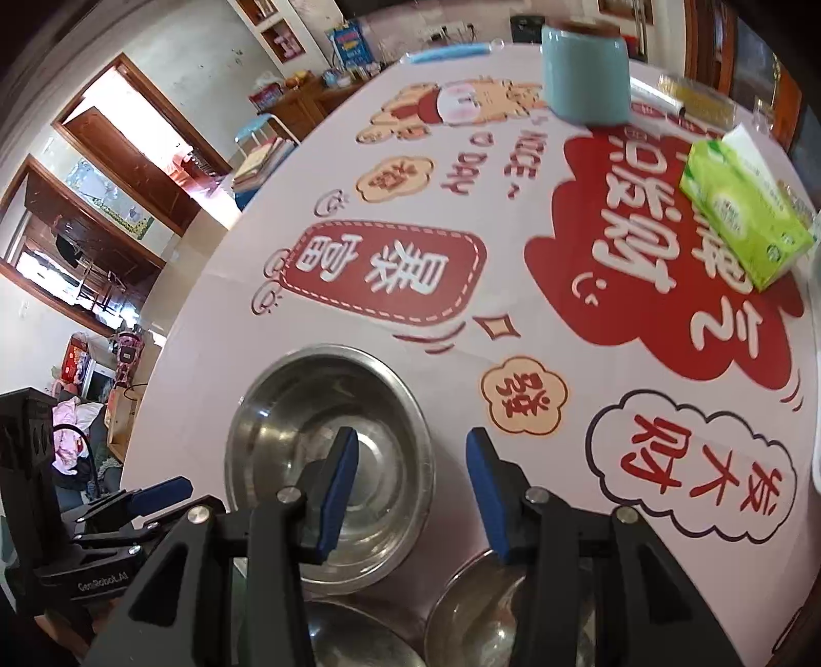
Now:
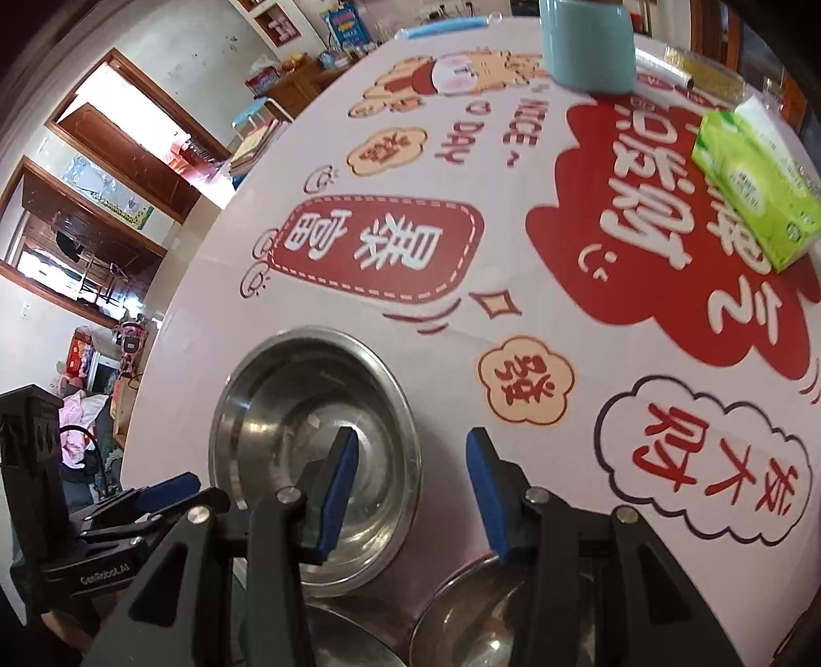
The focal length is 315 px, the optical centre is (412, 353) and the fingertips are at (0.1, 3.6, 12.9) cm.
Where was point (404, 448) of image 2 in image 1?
[418, 454]
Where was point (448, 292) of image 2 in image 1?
[453, 316]
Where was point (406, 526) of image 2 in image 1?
[417, 528]
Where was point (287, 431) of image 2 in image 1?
[301, 442]
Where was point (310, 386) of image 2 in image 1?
[324, 399]
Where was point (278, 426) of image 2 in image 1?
[292, 437]
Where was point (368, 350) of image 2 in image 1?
[385, 366]
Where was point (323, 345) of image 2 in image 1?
[339, 361]
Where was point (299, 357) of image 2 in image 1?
[315, 372]
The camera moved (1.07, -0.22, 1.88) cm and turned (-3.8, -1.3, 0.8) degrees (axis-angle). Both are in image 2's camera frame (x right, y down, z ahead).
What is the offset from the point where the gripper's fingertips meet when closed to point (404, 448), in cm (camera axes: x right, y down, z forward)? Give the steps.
Match in image 1: (418, 454)
Lens distortion: small
Corrected for the turn = (418, 454) rotated by (3.8, 1.3, -0.8) degrees = (426, 431)
Disparity in x = 426 - 404 = 22 px
Pixels from centre = 426 - 412 = 14 px
Depth = (focal length * move right - pixels from centre * move ahead) / disparity = (315 * 1.07 - 14 * 1.88) / 22 = (337.05 - 26.32) / 22 = 310.73 / 22 = 14.1 cm
Right of the camera ~ -0.4 cm
Down from the camera ~ 4.4 cm
From the fingertips = (right, down, depth) - fingertips = (-0.4, 4.4, 14.1) - (0.1, 3.6, 12.9) = (-0.5, 0.8, 1.2) cm
Would the fingertips close on that exact spot? maybe
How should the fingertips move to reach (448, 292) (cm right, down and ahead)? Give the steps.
Match in image 1: (453, 316)
Lens distortion: small
Corrected for the turn = (453, 316) rotated by (3.8, 1.3, -0.8) degrees = (460, 294)
Disparity in x = 460 - 448 = 12 px
Pixels from centre = 460 - 412 = 48 px
Depth = (focal length * move right - pixels from centre * move ahead) / disparity = (315 * 1.07 - 48 * 1.88) / 12 = (337.05 - 90.24) / 12 = 246.81 / 12 = 20.6 cm
Right of the camera = (x - centre x) * depth / focal length = (448 - 412) * 20.6 / 315 = 2.4 cm
Down from the camera = (y - centre y) * depth / focal length = (292 - 353) * 20.6 / 315 = -4.0 cm
From the fingertips = (right, down, depth) - fingertips = (2.4, -4.0, 20.6) - (0.1, 3.6, 12.9) = (2.3, -7.6, 7.7) cm
Would the fingertips close on that exact spot? no
